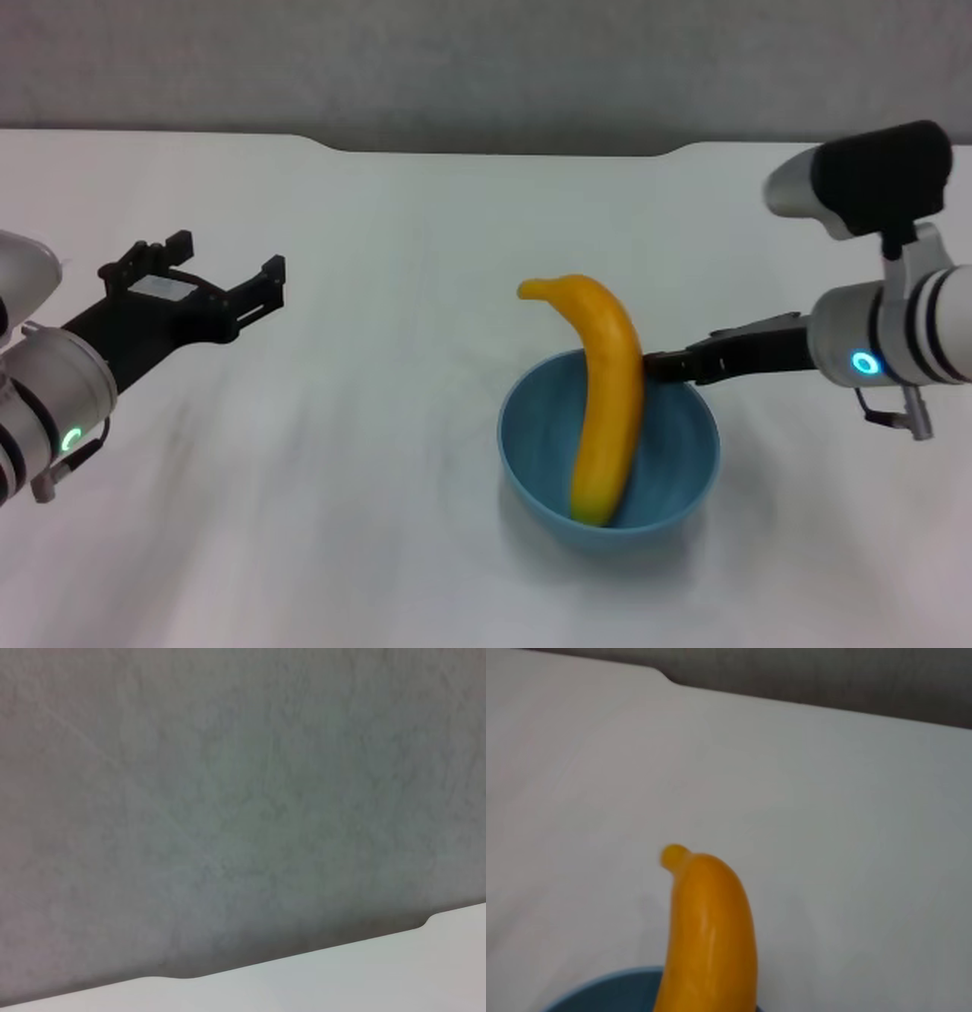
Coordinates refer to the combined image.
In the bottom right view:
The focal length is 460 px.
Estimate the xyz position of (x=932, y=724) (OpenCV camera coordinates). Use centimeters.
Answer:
(17.5, -9.5, 41.1)

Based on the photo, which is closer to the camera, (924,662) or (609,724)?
(924,662)

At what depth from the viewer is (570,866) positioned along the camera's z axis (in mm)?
365

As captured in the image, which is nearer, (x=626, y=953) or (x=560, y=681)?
(x=626, y=953)

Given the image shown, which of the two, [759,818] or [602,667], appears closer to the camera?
[759,818]

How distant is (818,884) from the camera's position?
0.32 metres

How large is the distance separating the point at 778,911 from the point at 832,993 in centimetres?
6.3

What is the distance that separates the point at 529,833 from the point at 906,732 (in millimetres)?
337

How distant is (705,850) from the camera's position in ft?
1.17

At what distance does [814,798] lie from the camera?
373 mm

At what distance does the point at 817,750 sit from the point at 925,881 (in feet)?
0.51

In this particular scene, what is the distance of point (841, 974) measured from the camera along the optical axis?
0.28 m

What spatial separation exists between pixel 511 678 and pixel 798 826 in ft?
1.43

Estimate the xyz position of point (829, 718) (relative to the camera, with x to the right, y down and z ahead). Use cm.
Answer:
(9.0, -10.7, 43.5)

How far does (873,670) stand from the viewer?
1.418 ft

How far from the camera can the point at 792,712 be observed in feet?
1.47

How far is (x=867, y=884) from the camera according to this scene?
0.32 meters
